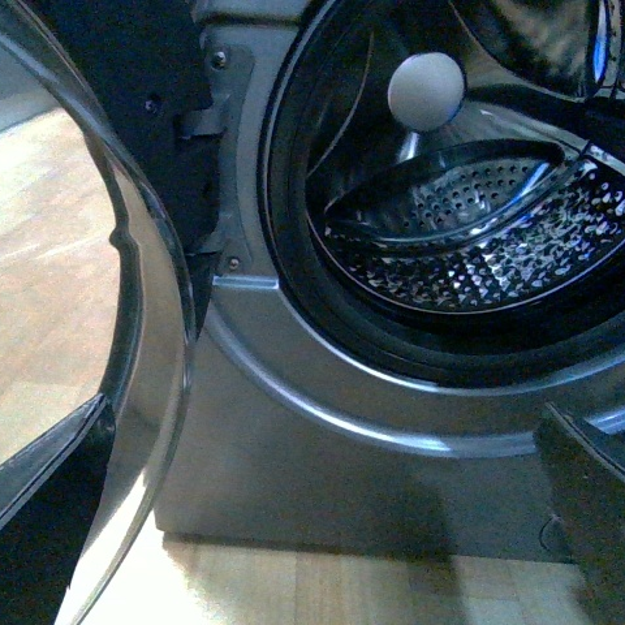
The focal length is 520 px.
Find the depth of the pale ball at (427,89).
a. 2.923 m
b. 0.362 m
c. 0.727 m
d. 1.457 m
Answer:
c. 0.727 m
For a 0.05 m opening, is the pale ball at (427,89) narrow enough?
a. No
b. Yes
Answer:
a. No
